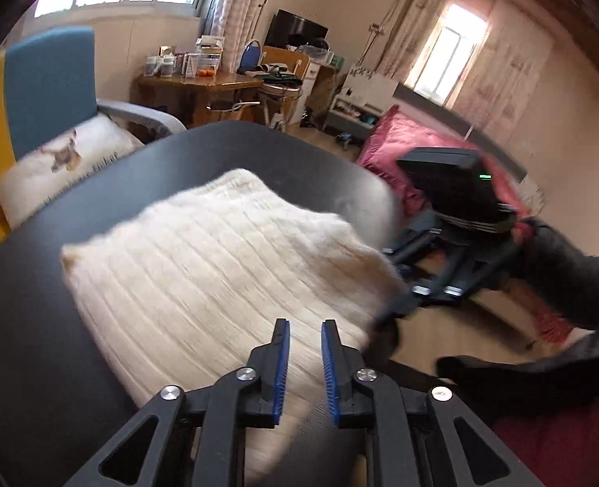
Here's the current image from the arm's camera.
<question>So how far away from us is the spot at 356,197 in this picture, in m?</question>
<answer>0.515 metres</answer>
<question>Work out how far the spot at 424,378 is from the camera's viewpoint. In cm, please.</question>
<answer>29.4 centimetres</answer>
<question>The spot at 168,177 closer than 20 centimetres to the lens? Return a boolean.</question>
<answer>false</answer>
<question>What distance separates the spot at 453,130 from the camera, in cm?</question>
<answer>213.6 centimetres</answer>
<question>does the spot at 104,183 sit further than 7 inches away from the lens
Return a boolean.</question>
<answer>true</answer>
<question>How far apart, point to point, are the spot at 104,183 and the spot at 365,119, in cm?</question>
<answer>257.3 centimetres</answer>
